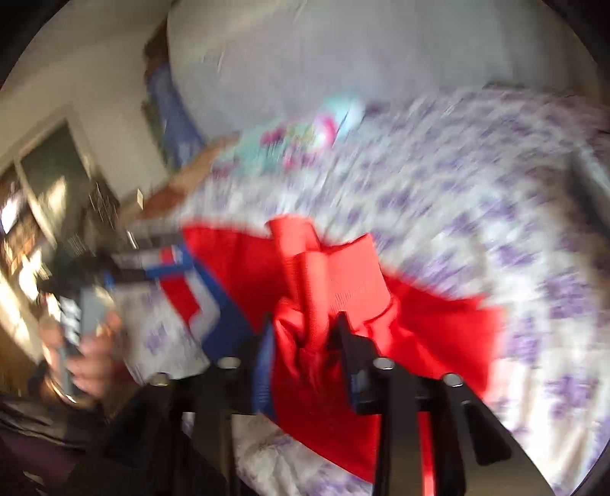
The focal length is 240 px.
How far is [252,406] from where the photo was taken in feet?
0.217

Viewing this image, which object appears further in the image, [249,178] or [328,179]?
[249,178]

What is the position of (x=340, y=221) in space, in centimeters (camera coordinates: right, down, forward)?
(5.0, -5.5, 34.0)

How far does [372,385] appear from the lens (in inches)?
2.82

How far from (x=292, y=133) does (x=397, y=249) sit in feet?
1.443

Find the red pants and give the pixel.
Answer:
[332, 275]

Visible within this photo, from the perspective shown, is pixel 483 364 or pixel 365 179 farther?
pixel 365 179

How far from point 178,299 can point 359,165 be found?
441 millimetres

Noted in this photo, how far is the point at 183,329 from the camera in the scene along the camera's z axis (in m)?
0.261

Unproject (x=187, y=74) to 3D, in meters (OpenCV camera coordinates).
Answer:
(-0.626, -0.975, 0.828)

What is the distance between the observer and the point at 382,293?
0.501ft

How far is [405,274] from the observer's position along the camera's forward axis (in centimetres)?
21.8

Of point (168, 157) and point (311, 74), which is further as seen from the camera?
point (168, 157)

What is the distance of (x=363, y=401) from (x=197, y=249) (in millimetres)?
354

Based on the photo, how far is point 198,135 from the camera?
122.6 cm

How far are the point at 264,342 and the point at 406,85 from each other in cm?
87.5

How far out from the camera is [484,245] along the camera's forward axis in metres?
0.199

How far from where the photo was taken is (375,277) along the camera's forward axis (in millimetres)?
150
